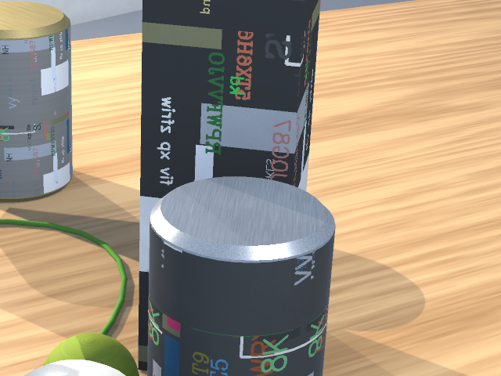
In this image, the depth of point (44, 1) is roughly 3.947m.
The camera's distance to point (398, 148) comes out to 0.836m.
A straight line from point (398, 148) to point (110, 18) would be 3.448m long.
Of the two, point (200, 266) and point (378, 211), the farther is point (378, 211).
For point (355, 44) versus point (15, 84), closer to the camera is point (15, 84).
